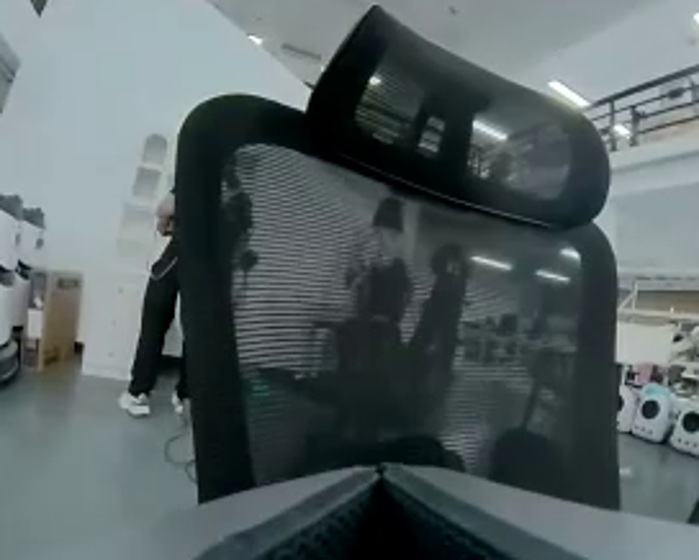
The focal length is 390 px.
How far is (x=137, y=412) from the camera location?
6.281 ft

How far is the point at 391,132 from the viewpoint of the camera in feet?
1.057

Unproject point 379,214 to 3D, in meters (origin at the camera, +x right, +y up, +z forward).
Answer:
(0.025, 0.057, 0.334)

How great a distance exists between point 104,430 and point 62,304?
1271 mm

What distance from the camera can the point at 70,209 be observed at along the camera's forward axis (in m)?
2.593

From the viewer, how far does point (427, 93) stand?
0.332 metres

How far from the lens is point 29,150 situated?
2496mm

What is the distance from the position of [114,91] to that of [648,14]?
629.5 cm

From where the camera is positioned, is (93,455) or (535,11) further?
(535,11)

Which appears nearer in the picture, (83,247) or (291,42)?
(83,247)

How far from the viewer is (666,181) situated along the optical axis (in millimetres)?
2843

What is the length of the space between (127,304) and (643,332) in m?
3.164

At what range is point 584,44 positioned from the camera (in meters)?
4.795

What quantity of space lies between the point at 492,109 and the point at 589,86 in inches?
290.77

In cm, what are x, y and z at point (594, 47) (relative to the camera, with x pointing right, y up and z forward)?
(369.2, 361.2, 476.1)

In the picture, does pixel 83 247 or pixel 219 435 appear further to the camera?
pixel 83 247

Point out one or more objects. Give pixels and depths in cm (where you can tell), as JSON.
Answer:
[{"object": "headrest", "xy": [463, 114], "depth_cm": 34.6}, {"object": "black mesh office chair", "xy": [397, 322]}]

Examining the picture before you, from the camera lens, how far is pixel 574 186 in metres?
0.358
